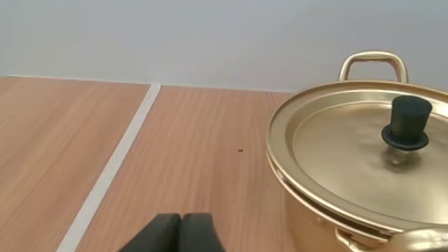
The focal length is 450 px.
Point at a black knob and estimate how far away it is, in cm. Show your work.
Pixel: (404, 132)
Edge pixels: (403, 150), (409, 96)
Apparent span = sqrt((409 - 403)**2 + (150 - 96)**2) = 54 px
True span ~ 3.3 cm
Distance from the camera = focal length * true span / apparent span = 450 * 3.3 / 54 = 27.5 cm
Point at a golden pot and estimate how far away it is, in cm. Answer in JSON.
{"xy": [404, 206], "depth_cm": 23.5}
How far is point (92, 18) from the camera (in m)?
0.486
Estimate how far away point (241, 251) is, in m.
0.306
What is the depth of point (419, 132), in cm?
27.0
